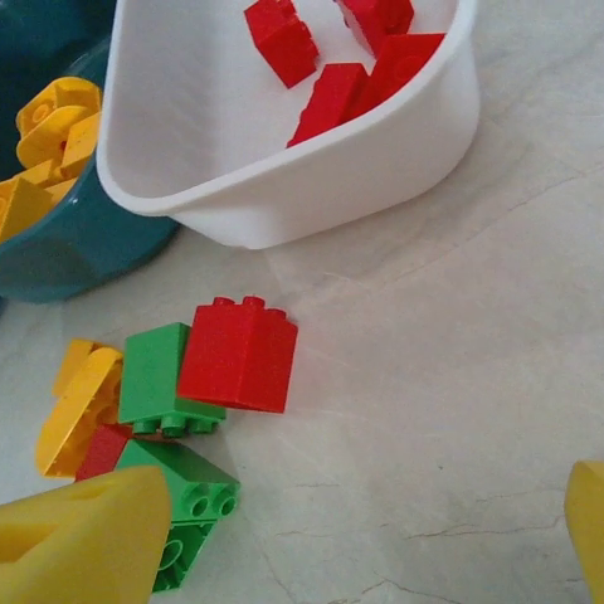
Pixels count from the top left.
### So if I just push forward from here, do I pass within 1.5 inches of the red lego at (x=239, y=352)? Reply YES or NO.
NO.

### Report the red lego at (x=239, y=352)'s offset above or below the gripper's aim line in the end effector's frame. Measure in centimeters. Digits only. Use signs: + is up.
-2.7

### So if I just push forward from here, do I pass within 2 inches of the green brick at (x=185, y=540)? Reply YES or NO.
NO.

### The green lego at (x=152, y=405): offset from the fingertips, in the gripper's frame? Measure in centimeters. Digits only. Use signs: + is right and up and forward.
(-8.5, -5.2, 9.2)

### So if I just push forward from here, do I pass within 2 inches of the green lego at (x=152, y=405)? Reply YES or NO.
NO.

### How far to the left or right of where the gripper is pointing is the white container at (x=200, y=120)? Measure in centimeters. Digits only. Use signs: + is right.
-9.0

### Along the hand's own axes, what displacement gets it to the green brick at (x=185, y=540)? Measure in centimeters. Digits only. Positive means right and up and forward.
(-7.1, -10.0, 6.7)

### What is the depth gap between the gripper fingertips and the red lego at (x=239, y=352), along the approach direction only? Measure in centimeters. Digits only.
9.2

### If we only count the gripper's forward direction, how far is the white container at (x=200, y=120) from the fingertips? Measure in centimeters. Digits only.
22.2

